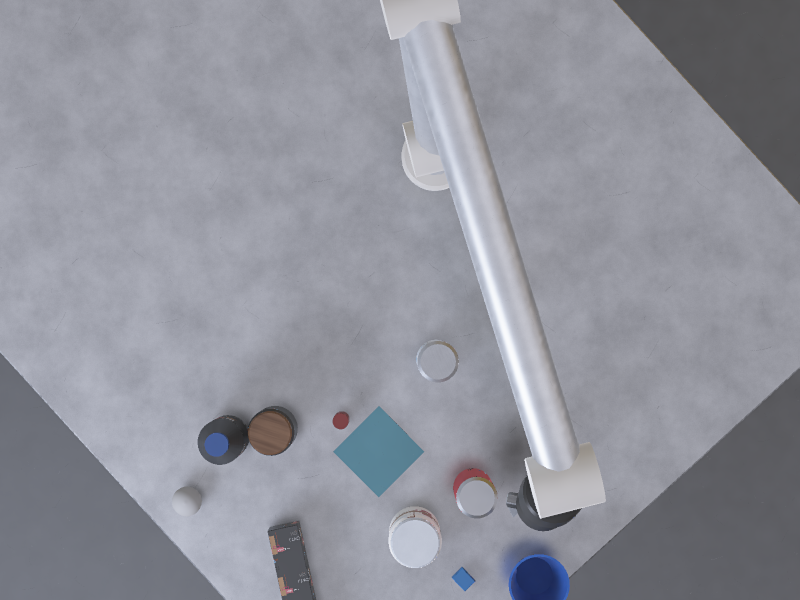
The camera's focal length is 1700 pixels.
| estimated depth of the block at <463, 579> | 7.5 feet. |
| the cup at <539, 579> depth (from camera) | 7.5 feet. |
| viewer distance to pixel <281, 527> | 7.4 feet. |
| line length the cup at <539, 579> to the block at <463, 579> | 0.3 feet. |
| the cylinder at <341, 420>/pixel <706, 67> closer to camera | The cylinder at <341, 420>. |
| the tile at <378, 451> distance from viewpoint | 7.5 feet. |
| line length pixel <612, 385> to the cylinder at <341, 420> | 1.2 feet. |
